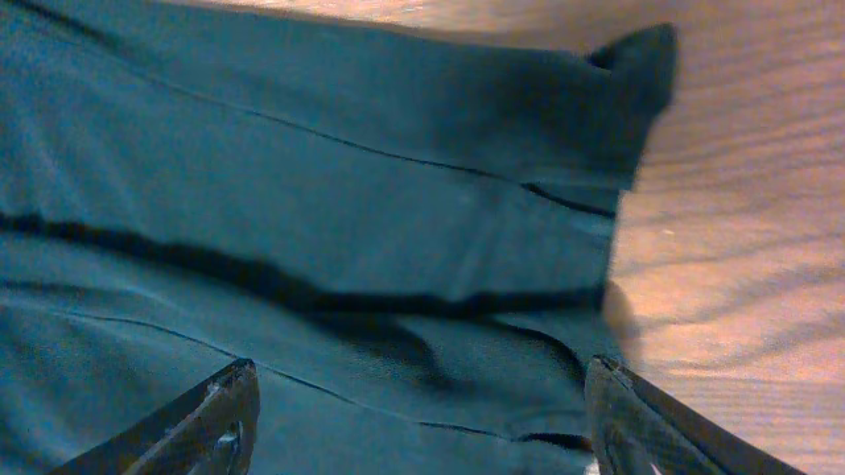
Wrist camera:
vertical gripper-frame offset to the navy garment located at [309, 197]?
0.2 centimetres up
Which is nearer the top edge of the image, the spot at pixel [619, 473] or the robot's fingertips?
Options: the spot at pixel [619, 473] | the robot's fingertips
the robot's fingertips
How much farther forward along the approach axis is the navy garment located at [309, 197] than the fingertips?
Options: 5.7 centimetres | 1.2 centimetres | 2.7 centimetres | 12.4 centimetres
12.4 centimetres
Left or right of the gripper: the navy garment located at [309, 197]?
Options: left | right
left
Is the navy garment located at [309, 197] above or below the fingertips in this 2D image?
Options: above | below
above
